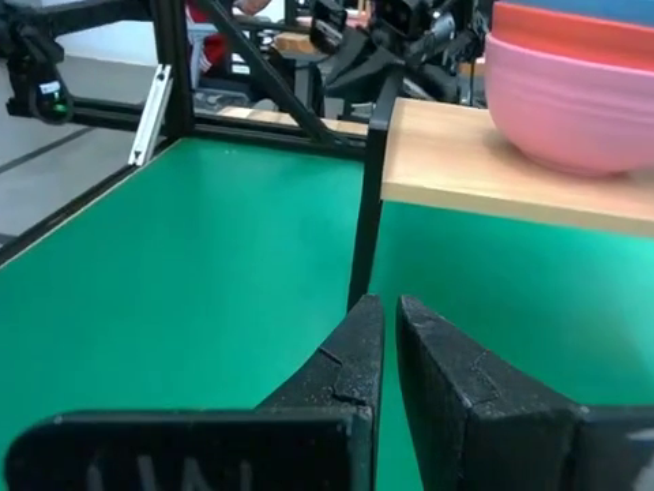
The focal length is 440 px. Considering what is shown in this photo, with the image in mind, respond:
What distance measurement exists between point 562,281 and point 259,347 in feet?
1.011

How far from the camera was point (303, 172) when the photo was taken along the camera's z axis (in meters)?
0.618

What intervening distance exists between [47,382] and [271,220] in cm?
26.3

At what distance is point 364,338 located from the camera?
0.263 feet

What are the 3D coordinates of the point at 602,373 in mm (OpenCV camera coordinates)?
(217, 100, 334)

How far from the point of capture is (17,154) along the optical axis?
7.885 ft

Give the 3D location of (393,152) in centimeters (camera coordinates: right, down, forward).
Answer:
(4.4, -6.2, 29.0)

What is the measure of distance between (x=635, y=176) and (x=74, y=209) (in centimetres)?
52.5

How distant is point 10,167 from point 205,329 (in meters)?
2.550

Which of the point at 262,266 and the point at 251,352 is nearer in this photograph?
the point at 251,352

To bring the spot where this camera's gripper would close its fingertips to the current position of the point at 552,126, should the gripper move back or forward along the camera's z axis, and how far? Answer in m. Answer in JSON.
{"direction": "forward", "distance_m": 0.154}

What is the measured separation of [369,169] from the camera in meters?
0.250

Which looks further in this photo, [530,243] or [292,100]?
[292,100]

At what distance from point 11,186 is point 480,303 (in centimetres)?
243.1

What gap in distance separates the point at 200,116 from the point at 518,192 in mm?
591

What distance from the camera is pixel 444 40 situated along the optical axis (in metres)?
0.494

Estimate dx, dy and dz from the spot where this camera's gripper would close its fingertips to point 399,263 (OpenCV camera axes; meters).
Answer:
(0.056, 0.001, 0.338)

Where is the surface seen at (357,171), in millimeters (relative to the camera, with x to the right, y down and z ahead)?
(44, -106, 631)

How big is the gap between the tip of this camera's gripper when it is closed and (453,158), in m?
0.207

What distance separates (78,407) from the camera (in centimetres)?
29.0

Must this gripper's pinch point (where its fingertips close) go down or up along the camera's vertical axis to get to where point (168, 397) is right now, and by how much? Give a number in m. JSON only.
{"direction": "down", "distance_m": 0.082}

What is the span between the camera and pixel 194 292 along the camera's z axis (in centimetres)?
39.0

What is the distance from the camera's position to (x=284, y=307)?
0.381m

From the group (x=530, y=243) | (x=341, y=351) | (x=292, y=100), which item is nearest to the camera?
(x=341, y=351)

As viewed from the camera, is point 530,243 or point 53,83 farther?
point 53,83

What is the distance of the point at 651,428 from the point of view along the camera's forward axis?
3.4cm

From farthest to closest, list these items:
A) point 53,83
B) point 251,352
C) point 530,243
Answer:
point 53,83 → point 530,243 → point 251,352
